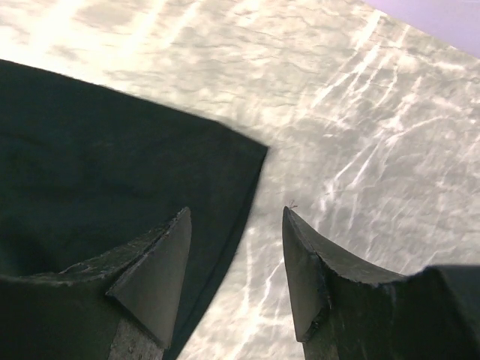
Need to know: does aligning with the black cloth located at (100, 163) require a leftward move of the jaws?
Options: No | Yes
Yes
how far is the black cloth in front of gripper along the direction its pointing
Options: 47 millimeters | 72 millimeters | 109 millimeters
47 millimeters
